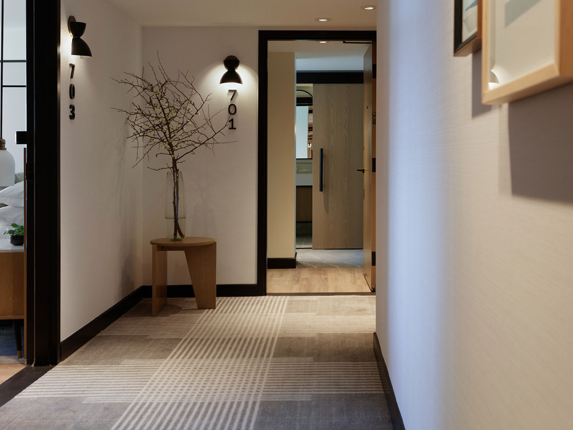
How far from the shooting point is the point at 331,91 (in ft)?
23.8

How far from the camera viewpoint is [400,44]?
209 centimetres

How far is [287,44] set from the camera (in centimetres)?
569

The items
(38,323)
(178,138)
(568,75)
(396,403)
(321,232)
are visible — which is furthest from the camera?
(321,232)

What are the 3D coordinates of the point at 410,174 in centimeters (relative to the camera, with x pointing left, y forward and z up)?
(-41, 186, 14)

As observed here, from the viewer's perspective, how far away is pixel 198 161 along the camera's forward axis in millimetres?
4725

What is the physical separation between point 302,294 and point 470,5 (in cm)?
402

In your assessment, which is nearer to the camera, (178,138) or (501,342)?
(501,342)

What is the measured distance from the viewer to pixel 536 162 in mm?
712

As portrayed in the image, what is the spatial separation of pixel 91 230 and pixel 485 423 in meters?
3.10

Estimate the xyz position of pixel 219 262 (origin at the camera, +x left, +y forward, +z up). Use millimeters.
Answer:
(562, 4778, -398)

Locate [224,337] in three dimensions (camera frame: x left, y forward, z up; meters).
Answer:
(0.39, 3.59, -0.78)

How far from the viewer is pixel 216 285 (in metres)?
4.80

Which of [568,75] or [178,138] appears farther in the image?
[178,138]

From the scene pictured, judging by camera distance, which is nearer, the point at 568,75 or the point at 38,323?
the point at 568,75

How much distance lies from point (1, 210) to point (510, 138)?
352 cm

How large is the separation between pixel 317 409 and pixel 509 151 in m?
1.89

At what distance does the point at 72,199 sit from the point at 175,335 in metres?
1.06

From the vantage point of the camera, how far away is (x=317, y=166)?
7212mm

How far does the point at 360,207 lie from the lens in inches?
287

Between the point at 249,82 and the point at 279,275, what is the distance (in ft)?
6.89

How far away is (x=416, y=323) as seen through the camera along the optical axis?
1.69 meters

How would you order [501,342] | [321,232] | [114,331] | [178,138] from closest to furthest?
[501,342]
[114,331]
[178,138]
[321,232]
